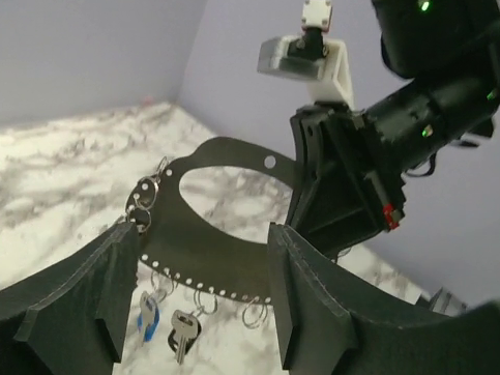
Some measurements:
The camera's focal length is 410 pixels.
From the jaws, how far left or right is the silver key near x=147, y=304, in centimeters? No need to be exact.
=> Approximately 9cm to the left.
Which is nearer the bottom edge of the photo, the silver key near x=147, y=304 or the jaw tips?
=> The silver key near x=147, y=304 is nearer the bottom of the photo than the jaw tips.
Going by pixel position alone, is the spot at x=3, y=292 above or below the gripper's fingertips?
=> The spot at x=3, y=292 appears below the gripper's fingertips in the 2D image.
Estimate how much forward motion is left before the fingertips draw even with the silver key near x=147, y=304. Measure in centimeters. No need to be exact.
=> Close to 14cm.
